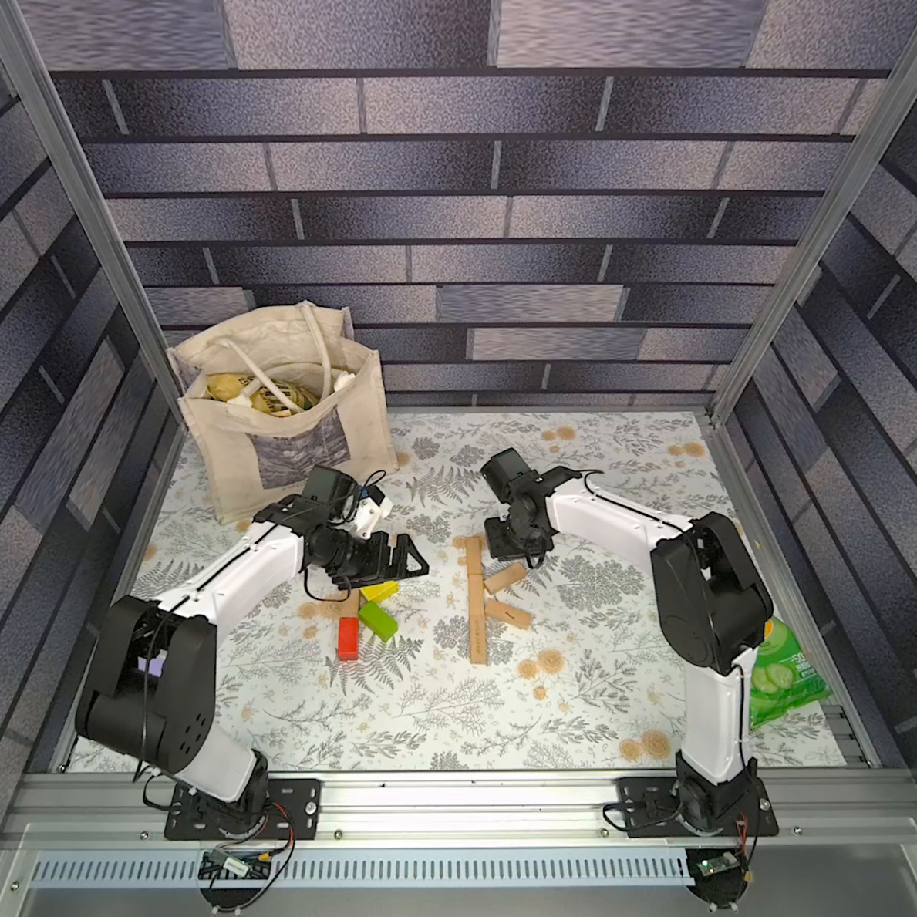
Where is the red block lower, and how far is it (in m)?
(348, 645), 0.885 m
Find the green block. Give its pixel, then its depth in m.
(375, 617), 0.920 m
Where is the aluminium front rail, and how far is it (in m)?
(460, 821), 0.767 m
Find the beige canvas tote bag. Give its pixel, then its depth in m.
(274, 399), 0.915 m
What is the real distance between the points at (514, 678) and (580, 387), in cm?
66.0
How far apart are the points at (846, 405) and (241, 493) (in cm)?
102.5
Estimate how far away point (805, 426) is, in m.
0.998
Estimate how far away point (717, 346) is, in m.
1.155
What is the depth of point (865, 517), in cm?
86.1
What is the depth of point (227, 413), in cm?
85.0
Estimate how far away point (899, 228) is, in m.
0.799
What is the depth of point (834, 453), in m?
0.928
